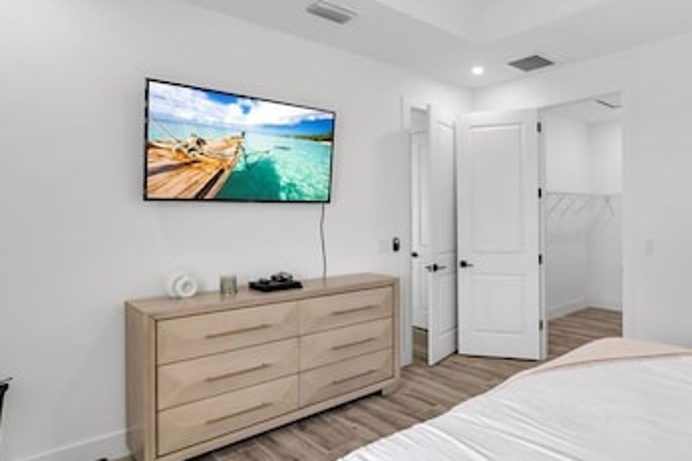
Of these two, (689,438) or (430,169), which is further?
(430,169)

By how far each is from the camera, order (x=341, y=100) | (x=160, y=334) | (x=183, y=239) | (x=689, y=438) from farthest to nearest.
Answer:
(x=341, y=100), (x=183, y=239), (x=160, y=334), (x=689, y=438)

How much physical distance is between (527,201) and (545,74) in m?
1.13

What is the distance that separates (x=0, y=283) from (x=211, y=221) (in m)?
0.97

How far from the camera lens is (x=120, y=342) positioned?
2900 millimetres

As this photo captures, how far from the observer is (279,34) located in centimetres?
332

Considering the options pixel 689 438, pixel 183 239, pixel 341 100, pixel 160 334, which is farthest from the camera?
pixel 341 100

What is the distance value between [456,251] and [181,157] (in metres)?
2.36

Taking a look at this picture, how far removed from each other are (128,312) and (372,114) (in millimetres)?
2154

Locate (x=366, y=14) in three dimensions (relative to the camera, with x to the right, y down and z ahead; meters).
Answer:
(0.17, -1.37, 2.93)

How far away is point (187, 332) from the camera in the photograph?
2591 millimetres

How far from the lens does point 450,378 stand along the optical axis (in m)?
3.56

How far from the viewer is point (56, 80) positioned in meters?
2.72

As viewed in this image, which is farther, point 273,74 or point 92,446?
point 273,74

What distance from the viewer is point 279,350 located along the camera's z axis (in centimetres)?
286

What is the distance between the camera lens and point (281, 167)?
3.29 metres

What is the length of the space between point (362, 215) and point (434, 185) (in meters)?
0.71

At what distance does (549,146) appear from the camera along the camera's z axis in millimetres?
5242

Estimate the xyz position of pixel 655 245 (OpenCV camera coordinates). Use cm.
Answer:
(226, 11, 292)

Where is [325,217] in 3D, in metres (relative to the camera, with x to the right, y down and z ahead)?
(-0.10, -0.10, 3.55)

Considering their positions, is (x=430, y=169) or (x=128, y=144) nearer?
(x=128, y=144)

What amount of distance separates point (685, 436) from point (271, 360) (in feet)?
7.04

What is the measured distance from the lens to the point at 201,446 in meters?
2.66
